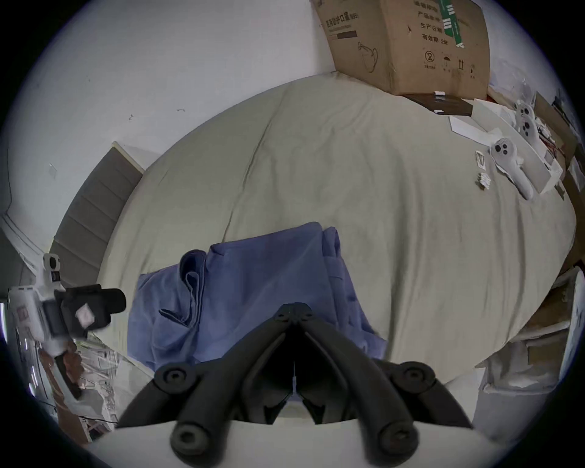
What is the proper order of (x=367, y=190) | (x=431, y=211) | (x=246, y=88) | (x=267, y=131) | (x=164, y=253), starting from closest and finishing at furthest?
1. (x=431, y=211)
2. (x=367, y=190)
3. (x=164, y=253)
4. (x=267, y=131)
5. (x=246, y=88)

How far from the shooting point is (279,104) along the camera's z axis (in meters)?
0.507

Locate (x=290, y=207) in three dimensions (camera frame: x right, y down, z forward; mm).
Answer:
(-3, -38, 240)

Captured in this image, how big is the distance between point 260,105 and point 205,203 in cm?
53.4

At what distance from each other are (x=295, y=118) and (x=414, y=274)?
0.441 metres

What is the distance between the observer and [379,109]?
311 millimetres

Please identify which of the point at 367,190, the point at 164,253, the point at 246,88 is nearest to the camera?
the point at 367,190

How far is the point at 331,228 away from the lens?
0.640ft

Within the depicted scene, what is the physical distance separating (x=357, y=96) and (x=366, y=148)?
299 millimetres

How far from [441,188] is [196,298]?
1.192ft

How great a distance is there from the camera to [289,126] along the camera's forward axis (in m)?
0.373

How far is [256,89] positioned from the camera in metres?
0.737

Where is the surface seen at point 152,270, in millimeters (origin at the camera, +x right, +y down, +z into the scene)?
(-307, 80, 293)

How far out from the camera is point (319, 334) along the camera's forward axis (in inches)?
2.73

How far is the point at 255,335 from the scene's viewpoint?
0.070 metres

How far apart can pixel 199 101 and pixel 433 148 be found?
3.726 ft

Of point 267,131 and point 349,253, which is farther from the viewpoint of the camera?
point 267,131

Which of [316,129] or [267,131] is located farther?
[267,131]

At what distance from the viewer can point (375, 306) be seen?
0.145m

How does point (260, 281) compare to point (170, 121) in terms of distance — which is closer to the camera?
point (260, 281)

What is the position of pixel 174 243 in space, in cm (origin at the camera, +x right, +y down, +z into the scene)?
(-24.2, 1.9, 30.1)

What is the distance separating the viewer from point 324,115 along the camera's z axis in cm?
35.6

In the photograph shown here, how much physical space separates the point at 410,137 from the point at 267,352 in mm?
367
